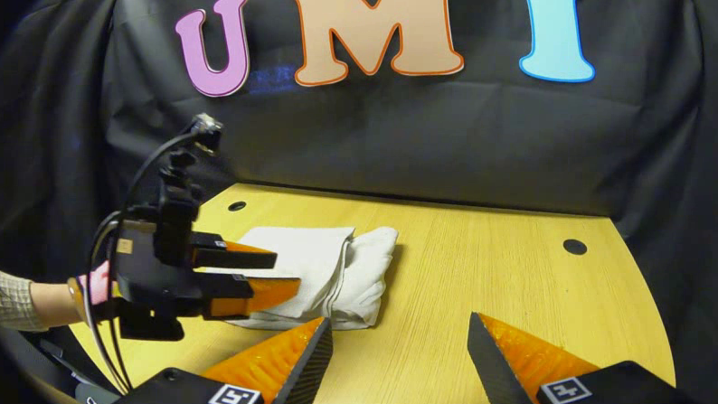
Input: Guess how far the black cloth wall at (448, 139) is from the lens. (in m) Round it. Digits only.
Output: 0.58
Input: Out of pixel (373, 156) and pixel (428, 342), which one is the farther away?
Output: pixel (373, 156)
Input: Say how far pixel (412, 134) is from the black cloth wall at (448, 139). (in m) Round it. Digits only.
Output: 0.08
Input: Is pixel (571, 222) in front of pixel (186, 105), as seen from the camera?
Output: yes
